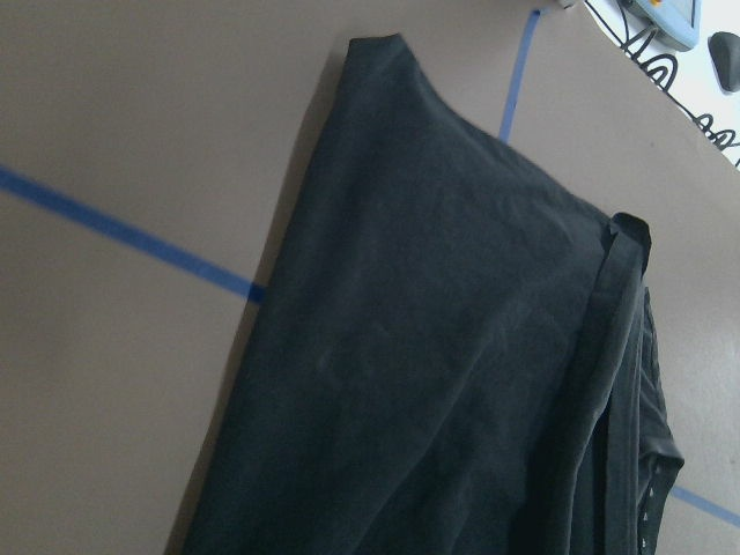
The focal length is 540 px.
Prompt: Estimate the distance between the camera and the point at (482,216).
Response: Depth: 382 mm.

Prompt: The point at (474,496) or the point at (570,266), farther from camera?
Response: Farther: the point at (570,266)

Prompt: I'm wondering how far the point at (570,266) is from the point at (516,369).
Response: About 107 mm apart.

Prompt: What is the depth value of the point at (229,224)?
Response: The depth is 281 mm.

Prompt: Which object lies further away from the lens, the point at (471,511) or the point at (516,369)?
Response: The point at (516,369), I'd say.

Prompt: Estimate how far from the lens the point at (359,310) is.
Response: I'd estimate 312 mm.

